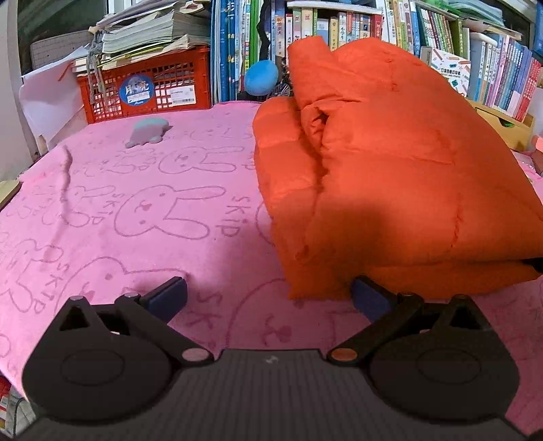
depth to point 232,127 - 37.7 centimeters
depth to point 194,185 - 24.0 centimeters
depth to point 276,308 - 13.9 centimeters
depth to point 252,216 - 20.4 centimeters
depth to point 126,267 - 15.9 centimeters
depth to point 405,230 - 9.3 centimeters
